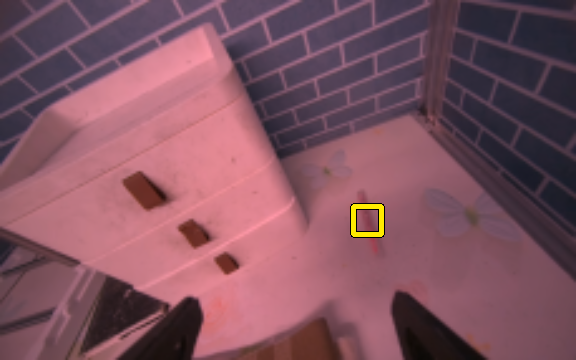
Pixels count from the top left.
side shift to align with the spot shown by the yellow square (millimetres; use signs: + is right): 120
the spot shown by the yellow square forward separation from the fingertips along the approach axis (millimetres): 204
